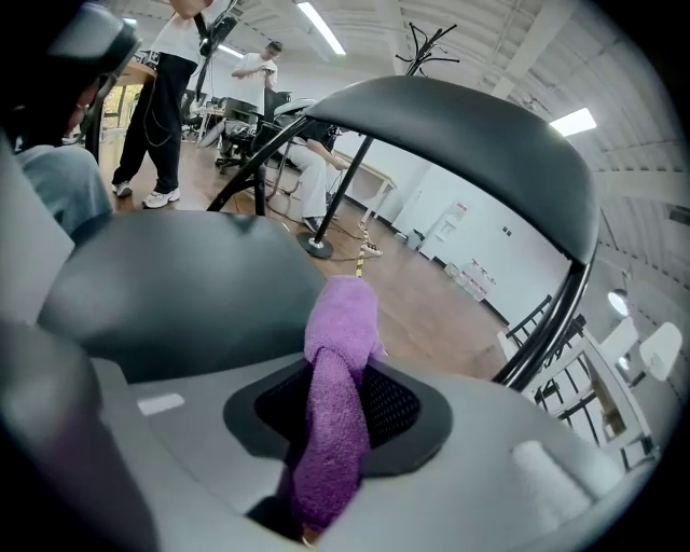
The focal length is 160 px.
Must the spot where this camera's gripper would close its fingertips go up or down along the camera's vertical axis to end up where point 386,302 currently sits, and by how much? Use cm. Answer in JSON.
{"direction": "down", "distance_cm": 15.2}

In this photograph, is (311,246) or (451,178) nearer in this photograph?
(311,246)

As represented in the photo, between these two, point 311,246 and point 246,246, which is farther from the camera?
point 311,246

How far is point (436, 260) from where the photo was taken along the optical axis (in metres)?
2.80

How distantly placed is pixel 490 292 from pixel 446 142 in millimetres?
3729

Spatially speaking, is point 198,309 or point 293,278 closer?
point 198,309

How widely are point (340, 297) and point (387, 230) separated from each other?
2882 millimetres

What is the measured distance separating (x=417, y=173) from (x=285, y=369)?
10.766 feet

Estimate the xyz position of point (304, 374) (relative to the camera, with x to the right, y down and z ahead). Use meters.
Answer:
(-0.020, 0.054, 0.076)

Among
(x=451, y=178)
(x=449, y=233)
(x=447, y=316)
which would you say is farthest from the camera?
(x=449, y=233)

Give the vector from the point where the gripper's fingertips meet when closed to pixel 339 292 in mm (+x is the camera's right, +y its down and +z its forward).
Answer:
(4, -39, 3)

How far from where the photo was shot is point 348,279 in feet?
0.39

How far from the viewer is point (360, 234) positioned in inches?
73.15

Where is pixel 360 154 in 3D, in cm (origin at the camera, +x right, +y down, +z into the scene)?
(10.1, -66.9, 80.8)

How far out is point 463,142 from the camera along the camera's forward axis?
11.7cm

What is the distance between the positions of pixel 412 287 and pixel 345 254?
0.72m

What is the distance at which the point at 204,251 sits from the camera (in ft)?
0.55

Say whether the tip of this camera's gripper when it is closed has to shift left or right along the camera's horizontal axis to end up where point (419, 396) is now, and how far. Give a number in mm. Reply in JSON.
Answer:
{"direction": "right", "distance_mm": 36}

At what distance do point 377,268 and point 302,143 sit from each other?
1243 millimetres

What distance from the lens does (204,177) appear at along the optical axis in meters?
1.17

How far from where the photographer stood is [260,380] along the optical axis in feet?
0.19

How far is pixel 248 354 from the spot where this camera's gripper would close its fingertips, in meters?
0.08

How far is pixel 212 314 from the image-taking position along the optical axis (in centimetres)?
12.7

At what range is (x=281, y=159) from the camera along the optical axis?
1.19 meters

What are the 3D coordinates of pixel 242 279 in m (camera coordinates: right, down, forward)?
(-0.118, 0.009, 0.173)

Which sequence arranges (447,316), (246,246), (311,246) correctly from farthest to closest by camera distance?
1. (447,316)
2. (311,246)
3. (246,246)

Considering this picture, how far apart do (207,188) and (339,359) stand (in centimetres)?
169.1
